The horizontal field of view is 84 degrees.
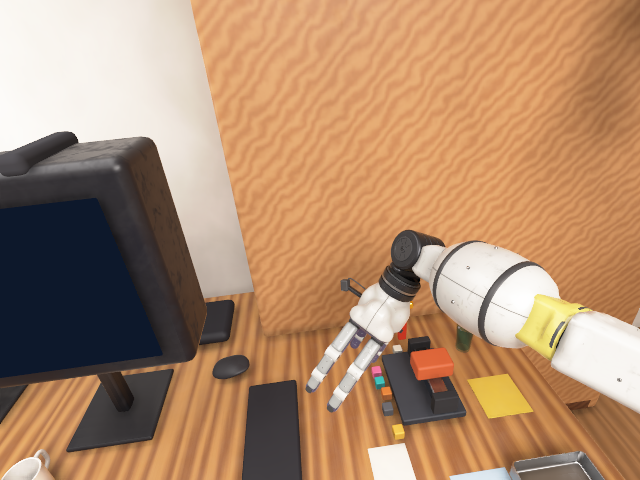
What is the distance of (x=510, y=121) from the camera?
40.65 inches

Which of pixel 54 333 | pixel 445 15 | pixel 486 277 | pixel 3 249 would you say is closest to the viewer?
pixel 486 277

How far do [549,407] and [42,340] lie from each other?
127.9cm

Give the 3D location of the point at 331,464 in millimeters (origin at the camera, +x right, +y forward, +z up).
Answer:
(29, 917, -575)

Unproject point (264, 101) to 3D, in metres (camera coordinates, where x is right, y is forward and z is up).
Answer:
(-0.145, 0.937, 0.362)

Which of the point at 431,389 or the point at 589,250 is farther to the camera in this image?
the point at 589,250

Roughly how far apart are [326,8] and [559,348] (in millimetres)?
845

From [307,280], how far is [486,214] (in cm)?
63.2

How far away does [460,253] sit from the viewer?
585 mm

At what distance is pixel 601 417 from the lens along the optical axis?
5.716 feet

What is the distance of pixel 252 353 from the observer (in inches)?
49.91

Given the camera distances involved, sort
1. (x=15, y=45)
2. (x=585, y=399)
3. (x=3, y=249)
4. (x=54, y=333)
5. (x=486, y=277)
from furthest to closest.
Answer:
(x=585, y=399), (x=15, y=45), (x=54, y=333), (x=3, y=249), (x=486, y=277)

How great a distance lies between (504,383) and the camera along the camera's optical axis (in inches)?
42.30

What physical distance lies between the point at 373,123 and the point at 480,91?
30.4cm

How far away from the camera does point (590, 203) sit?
1197 millimetres

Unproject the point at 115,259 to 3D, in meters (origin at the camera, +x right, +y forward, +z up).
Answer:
(-0.392, 0.687, -0.037)

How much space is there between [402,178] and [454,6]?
44.5 cm

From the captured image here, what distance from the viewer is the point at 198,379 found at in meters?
1.188

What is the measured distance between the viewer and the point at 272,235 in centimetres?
113.1

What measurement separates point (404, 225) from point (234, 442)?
0.812 m

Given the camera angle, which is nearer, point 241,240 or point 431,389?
point 431,389

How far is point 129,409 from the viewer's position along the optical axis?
109.2 centimetres

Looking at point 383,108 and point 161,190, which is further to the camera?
point 383,108
